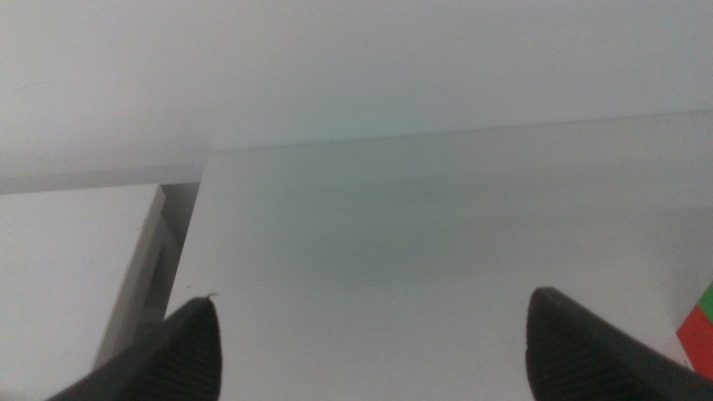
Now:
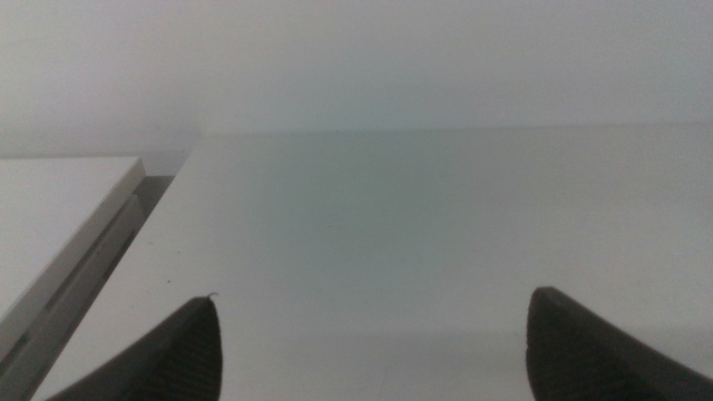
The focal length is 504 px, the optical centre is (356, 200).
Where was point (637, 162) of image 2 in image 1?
[605, 164]
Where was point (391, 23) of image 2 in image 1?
[380, 47]
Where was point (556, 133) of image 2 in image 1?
[536, 128]
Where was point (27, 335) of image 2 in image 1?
hidden
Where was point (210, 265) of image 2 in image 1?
[245, 303]
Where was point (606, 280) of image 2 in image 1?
hidden
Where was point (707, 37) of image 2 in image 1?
[680, 37]
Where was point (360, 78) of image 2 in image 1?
[354, 93]
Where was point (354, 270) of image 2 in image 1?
[362, 302]
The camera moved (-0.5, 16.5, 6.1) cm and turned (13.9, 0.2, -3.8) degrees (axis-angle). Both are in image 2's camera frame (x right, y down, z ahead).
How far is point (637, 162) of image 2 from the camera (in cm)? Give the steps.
Match in image 1: (605, 164)
Lens distortion: small
Without the rotation = (605, 164) rotated by (-13.9, -0.2, 3.8) degrees = (605, 304)
Parallax in y = 304 - 162 = 142 px
Pixels from centre = 304 - 200 = 104 px
Depth = (focal length × move down - pixels from centre × move ahead) / parallax = (504 × 16.5 - 104 × 6.1) / 142 = (8316 - 634.4) / 142 = 7681.6 / 142 = 54.1 cm
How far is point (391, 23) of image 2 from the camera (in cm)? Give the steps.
Match in image 1: (380, 47)
Lens distortion: small
Without the rotation = (380, 47) rotated by (-13.9, -0.2, 3.8) degrees = (383, 175)
Parallax in y = 175 - 23 = 152 px
Pixels from centre = 175 - 200 = -25 px
Depth = (focal length × move down - pixels from centre × move ahead) / parallax = (504 × 16.5 - (-25) × 6.1) / 152 = (8316 - (-152.5)) / 152 = 8468.5 / 152 = 55.7 cm
